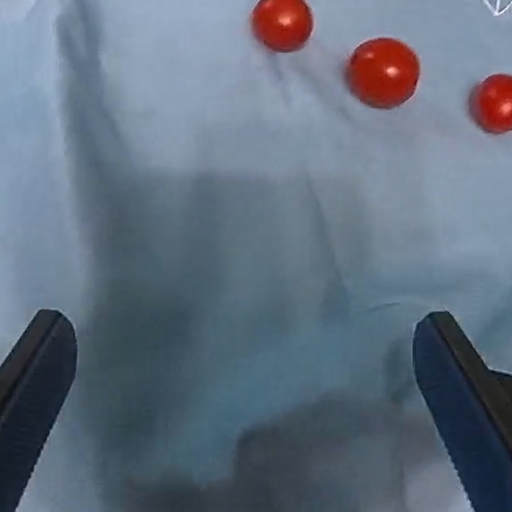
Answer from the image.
how wide would u say the small red tomato at column 381, row 67 is
[inches]
1.3 inches
Range to the small red tomato at column 381, row 67 (inches)?
8.9 inches
